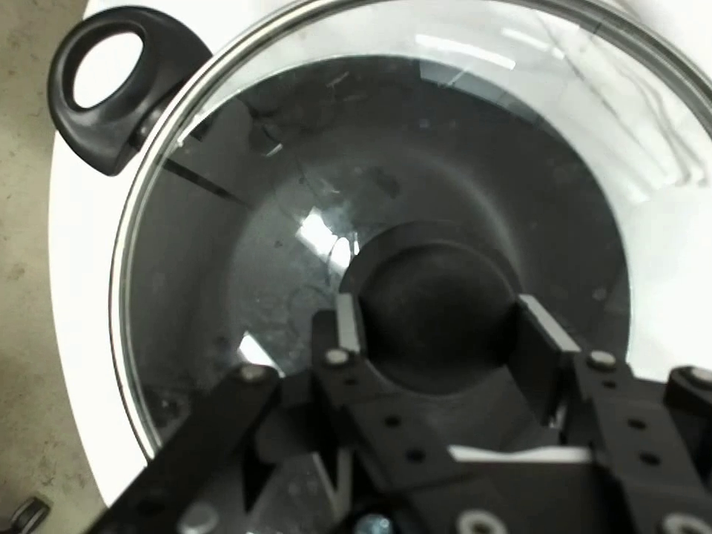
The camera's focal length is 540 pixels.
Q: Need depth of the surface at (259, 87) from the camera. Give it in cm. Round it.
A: 21
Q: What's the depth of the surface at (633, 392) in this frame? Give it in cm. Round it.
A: 12
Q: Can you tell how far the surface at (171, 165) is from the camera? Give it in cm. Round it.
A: 21
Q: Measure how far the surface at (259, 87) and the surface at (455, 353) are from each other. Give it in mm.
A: 129
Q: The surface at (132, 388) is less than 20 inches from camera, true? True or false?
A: true
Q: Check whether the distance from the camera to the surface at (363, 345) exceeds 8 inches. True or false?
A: false
